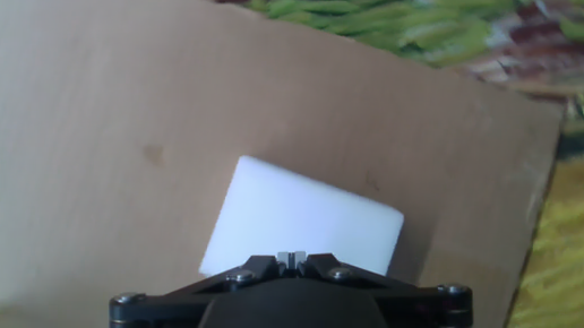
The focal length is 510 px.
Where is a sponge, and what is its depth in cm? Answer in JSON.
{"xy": [303, 216], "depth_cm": 28.6}
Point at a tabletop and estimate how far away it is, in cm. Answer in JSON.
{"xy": [105, 114], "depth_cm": 31.7}
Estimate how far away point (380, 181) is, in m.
0.319
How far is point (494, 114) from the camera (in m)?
0.324
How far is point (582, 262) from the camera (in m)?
0.324
